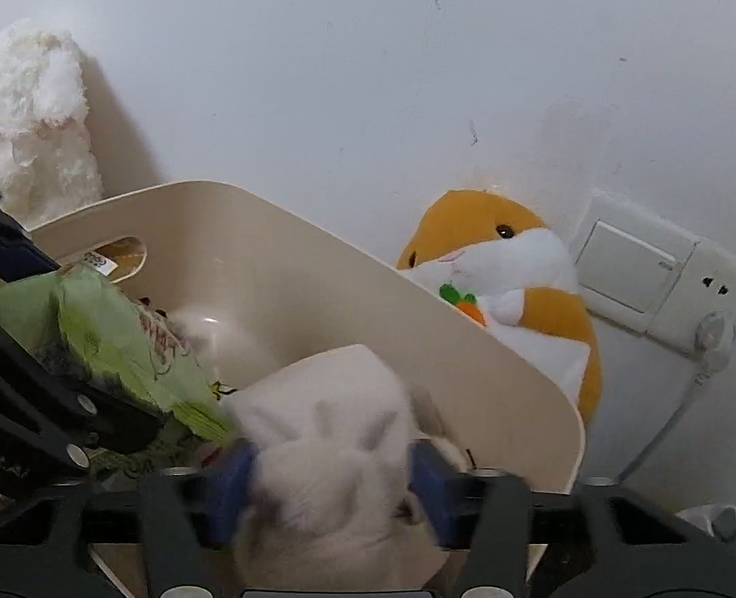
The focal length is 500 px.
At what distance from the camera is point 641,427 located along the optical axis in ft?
1.304

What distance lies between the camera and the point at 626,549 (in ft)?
0.206

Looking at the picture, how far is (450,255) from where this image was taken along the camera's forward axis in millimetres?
291

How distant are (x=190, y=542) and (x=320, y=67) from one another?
1.085 feet

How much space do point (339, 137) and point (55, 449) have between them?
0.996 feet

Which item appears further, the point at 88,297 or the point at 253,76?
the point at 253,76

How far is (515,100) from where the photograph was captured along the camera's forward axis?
30.7cm

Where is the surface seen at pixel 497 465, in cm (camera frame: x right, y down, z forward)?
(7.2, 9.1, 26.5)

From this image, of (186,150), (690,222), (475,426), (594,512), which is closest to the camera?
(594,512)

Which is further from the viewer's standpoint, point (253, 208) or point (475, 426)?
point (253, 208)

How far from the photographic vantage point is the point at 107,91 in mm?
383

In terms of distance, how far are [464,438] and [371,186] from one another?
0.630 feet

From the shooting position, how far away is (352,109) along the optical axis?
342 millimetres

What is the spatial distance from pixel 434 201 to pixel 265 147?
0.135 metres

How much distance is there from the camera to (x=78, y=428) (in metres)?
0.120

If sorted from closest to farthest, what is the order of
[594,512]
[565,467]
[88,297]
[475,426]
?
1. [594,512]
2. [88,297]
3. [565,467]
4. [475,426]

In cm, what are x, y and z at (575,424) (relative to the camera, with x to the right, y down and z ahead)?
(9.6, 5.6, 21.7)

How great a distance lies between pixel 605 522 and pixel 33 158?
0.412m

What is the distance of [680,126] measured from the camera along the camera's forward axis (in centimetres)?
27.8

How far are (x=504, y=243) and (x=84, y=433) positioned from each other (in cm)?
24.1

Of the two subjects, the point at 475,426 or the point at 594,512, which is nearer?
the point at 594,512

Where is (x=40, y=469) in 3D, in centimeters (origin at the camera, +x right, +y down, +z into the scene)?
(-7.4, 3.8, 9.4)

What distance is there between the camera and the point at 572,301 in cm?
29.3
